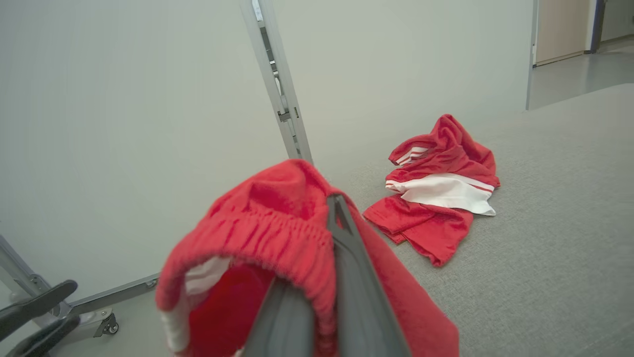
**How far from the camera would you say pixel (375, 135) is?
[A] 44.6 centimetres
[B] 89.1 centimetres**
[B]

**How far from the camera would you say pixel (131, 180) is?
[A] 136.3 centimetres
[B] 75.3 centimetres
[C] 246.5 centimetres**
[B]

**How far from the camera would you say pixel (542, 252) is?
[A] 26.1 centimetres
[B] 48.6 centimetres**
[A]

